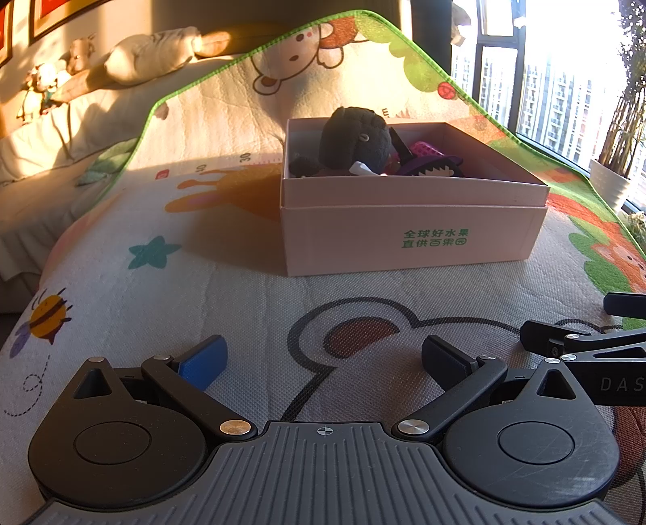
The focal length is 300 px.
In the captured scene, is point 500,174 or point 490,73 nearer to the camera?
point 500,174

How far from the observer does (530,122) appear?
2.08 meters

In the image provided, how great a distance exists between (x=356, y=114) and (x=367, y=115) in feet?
0.04

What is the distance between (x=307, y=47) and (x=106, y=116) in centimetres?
97.0

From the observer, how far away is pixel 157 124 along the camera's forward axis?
2.053ft

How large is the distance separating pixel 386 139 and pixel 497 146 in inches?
15.86

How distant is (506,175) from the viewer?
0.22 m

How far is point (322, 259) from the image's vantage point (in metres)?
0.20

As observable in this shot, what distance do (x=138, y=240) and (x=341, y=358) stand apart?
20.0cm

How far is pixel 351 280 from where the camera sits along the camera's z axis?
0.20m

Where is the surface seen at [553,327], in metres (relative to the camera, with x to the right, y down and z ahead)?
(0.117, 0.031, 0.119)

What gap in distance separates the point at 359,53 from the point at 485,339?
58.1 centimetres

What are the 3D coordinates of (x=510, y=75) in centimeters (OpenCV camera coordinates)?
(180.9, -185.2, 207.4)

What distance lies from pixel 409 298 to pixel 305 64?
0.56 metres

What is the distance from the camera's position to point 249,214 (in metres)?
0.27

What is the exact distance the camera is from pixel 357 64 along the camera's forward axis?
1.663ft

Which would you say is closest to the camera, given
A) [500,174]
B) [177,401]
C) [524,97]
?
[177,401]

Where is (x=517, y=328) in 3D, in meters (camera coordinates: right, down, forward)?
(0.123, 0.039, 0.162)

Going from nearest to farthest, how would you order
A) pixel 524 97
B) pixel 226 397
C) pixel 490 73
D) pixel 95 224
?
pixel 226 397 < pixel 95 224 < pixel 524 97 < pixel 490 73

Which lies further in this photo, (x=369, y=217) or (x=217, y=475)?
(x=369, y=217)

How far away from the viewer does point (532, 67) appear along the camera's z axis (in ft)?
5.82

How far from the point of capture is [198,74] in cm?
89.2
